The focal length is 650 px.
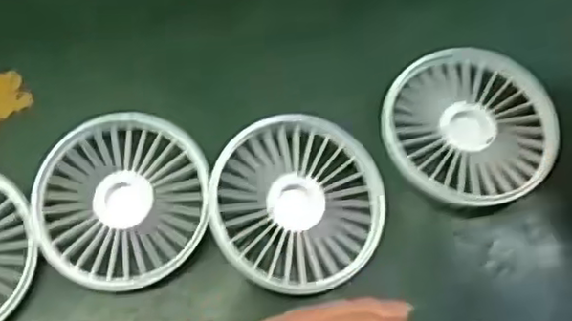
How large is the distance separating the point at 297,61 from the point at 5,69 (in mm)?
171

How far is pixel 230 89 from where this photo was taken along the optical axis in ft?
1.231

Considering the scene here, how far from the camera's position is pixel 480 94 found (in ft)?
1.195

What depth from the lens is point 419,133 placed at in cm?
35.5

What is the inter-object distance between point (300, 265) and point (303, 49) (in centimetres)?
14.0

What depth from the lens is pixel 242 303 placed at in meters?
0.330

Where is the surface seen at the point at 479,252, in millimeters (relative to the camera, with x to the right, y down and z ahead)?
(98, 47, 339)

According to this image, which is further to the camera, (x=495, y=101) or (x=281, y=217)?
(x=495, y=101)

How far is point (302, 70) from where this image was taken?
39.6 cm

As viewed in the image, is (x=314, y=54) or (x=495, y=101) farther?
(x=314, y=54)

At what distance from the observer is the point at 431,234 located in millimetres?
344

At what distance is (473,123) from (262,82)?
0.120 meters

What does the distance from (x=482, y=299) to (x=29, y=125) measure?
10.07 inches

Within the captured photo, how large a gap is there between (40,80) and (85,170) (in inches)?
2.63

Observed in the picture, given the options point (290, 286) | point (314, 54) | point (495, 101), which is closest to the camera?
point (290, 286)

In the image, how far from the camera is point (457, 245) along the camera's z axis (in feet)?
1.120

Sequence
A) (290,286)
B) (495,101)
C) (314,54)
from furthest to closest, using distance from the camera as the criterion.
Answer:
(314,54) > (495,101) > (290,286)

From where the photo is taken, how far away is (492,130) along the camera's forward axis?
0.354 metres

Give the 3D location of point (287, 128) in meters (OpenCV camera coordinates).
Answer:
(0.000, -0.017, 0.345)

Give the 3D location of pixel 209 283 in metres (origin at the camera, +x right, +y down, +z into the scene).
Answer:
(-0.039, 0.062, 0.331)

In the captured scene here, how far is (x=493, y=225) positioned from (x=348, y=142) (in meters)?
0.086

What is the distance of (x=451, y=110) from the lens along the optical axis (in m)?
0.358
